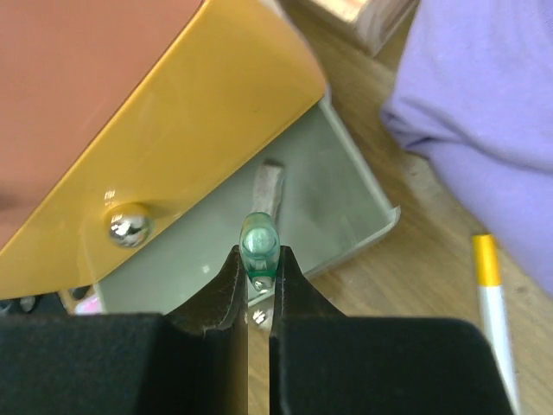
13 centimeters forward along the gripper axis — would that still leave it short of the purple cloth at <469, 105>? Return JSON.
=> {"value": false}
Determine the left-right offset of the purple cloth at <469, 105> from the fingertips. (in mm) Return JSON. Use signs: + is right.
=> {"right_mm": 111}
